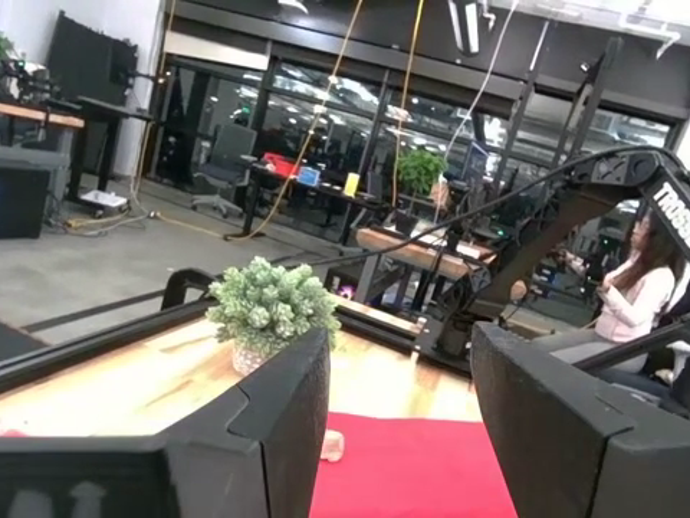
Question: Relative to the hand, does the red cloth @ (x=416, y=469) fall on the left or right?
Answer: right

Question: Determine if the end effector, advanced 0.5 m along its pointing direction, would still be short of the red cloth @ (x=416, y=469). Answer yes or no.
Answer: no

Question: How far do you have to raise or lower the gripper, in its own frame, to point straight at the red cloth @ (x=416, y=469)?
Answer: down: 0.300 m

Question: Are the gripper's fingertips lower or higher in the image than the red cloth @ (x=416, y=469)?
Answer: higher

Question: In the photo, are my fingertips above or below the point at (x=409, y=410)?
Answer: above

